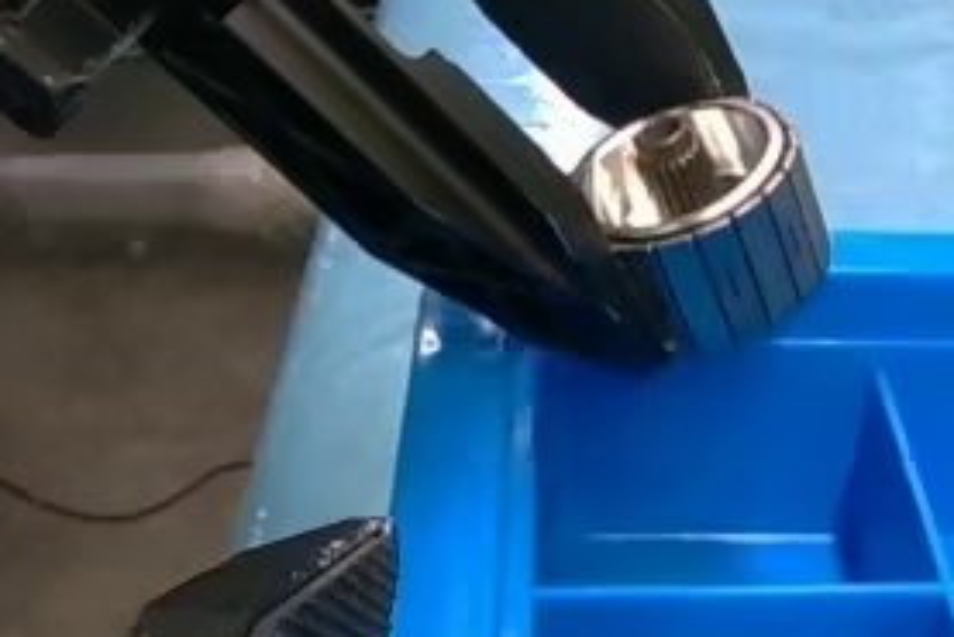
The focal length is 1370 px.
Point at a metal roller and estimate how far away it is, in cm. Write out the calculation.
Pixel: (731, 218)
Opposite edges: (663, 114), (776, 322)
Span in pixels = sqrt((776 - 663)^2 + (322 - 114)^2) = 237 px
Physical span ≈ 3.4 cm
Distance = focal length * physical span / span in pixels = 1370 * 3.4 / 237 = 19.7 cm
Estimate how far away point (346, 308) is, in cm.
29.4
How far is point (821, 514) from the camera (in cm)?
22.8
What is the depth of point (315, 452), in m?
0.25
